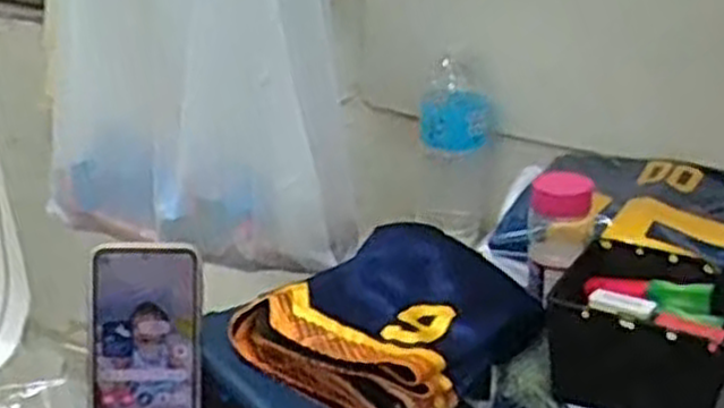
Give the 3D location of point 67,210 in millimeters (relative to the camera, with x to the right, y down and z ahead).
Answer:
(-289, 6, 895)

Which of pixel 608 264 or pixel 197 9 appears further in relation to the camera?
pixel 608 264

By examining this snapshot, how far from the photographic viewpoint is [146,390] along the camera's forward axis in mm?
685

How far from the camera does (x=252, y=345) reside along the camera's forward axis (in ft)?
2.344

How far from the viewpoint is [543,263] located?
82.9cm

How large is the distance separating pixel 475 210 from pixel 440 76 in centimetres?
18.8

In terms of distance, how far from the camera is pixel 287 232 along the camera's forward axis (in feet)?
2.574

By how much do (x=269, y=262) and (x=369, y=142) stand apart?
0.418m

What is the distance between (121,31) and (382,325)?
1.137 feet

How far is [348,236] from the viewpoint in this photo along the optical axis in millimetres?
836

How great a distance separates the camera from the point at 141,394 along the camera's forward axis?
68.5cm

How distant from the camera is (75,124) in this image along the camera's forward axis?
858 millimetres

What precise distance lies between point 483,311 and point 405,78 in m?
0.467

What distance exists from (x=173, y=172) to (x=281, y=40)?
0.171 meters

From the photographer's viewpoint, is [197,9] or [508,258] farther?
[508,258]

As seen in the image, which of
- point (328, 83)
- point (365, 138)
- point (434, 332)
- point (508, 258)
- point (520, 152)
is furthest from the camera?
point (365, 138)

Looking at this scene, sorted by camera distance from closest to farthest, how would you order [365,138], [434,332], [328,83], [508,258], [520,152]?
[434,332], [328,83], [508,258], [520,152], [365,138]

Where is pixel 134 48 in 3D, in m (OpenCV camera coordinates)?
(-0.199, -0.136, 0.800)

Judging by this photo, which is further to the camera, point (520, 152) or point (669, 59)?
point (669, 59)

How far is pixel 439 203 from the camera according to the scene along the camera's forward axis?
115.2 centimetres

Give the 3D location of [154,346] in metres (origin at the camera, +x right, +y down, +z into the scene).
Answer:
(-0.155, 0.107, 0.680)

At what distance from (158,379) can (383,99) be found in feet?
1.893

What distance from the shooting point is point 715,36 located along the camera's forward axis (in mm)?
1131
